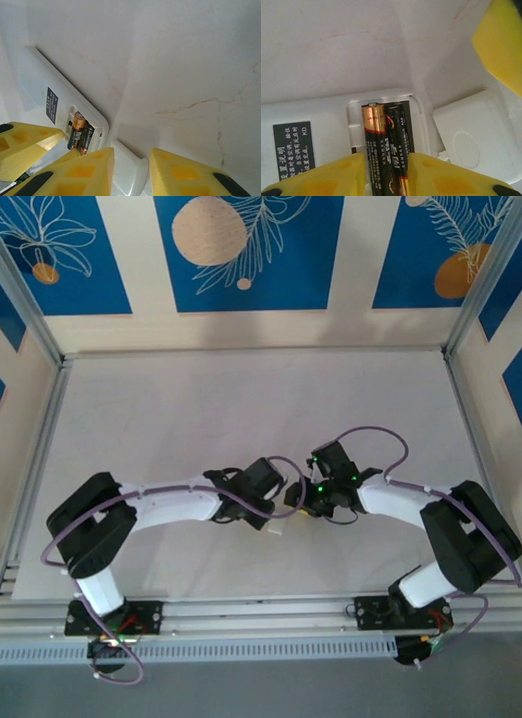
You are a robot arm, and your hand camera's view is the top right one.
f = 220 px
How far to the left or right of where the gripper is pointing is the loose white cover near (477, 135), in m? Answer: My estimate is 0.046 m right.
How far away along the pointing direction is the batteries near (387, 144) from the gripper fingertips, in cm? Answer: Estimated 0.8 cm.
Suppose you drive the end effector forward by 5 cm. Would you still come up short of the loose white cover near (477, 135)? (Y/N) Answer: N
